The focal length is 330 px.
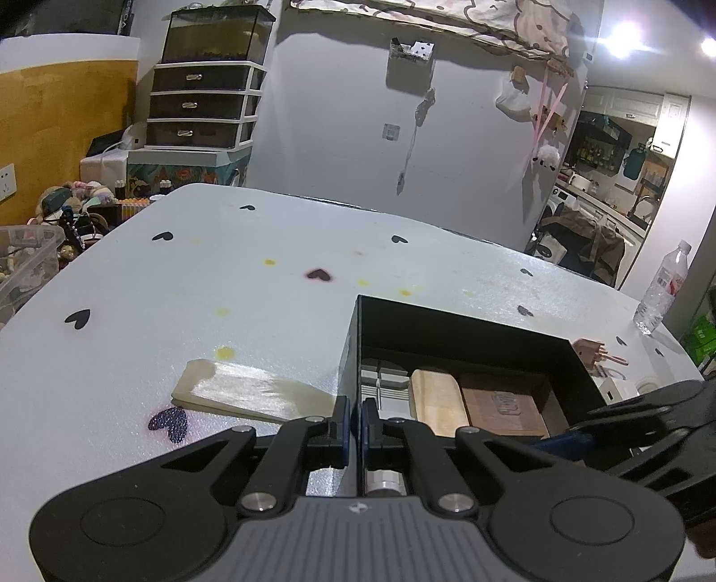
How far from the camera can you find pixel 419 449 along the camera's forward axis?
0.269 ft

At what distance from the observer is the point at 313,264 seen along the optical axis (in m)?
0.394

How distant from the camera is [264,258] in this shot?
379mm

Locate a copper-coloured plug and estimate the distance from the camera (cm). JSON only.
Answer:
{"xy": [593, 353], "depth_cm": 34.2}

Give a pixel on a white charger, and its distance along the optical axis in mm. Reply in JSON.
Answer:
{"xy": [615, 387], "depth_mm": 292}

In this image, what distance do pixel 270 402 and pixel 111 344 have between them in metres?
0.149

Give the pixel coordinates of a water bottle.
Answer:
(662, 286)

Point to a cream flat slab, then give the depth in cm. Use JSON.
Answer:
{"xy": [251, 394], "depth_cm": 21.6}

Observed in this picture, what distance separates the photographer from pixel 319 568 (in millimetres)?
39

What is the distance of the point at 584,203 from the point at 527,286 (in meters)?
2.413

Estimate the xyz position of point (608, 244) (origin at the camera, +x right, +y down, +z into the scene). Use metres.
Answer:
(1.036, -0.338, 1.061)

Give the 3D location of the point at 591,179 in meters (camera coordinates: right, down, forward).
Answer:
(2.328, -1.459, 2.476)

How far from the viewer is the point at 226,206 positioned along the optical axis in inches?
19.18

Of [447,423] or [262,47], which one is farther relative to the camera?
[262,47]

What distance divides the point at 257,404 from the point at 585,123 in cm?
337.3

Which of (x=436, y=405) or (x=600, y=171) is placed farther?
(x=600, y=171)

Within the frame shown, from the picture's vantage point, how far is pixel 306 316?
0.312 m

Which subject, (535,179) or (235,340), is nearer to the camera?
(235,340)

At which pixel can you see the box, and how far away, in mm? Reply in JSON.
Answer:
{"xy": [447, 326], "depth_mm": 245}

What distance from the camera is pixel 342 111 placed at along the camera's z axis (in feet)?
3.139

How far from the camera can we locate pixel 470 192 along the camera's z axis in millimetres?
1105

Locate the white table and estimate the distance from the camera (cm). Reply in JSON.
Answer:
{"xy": [223, 278], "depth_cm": 33.1}

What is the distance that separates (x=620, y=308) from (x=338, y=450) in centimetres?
77.1
